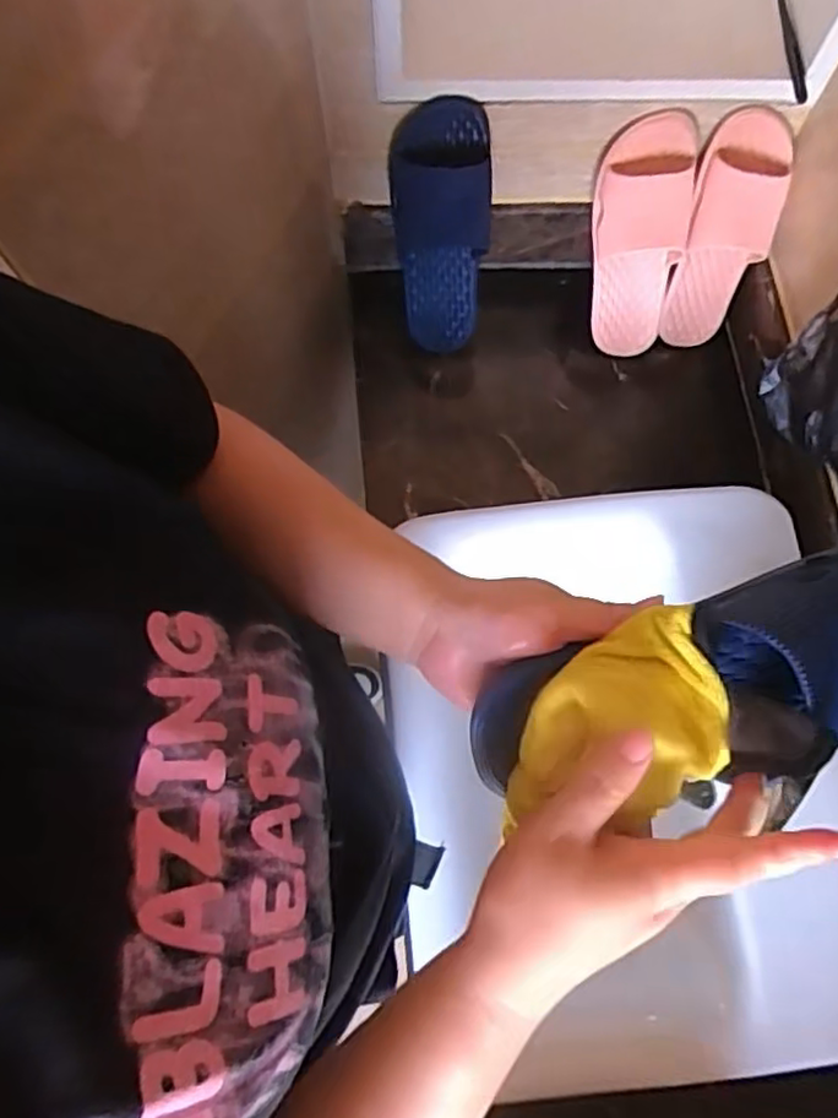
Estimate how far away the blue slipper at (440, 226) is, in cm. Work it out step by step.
Edge pixels: (440, 96), (440, 354)
True size across the line of sight ≈ 29.8 cm
Apparent size = 354 − 96 = 258 px
Focal length ≈ 740 px
Depth = focal length × true size ÷ apparent size = 740 × 29.8 ÷ 258 = 85.5 cm
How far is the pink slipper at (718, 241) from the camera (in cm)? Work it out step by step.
Edge pixels: (762, 106), (700, 345)
True size across the line of sight ≈ 28.2 cm
Apparent size = √((762 − 700)² + (345 − 106)²) = 247 px
Depth = focal length × true size ÷ apparent size = 740 × 28.2 ÷ 247 = 84.5 cm
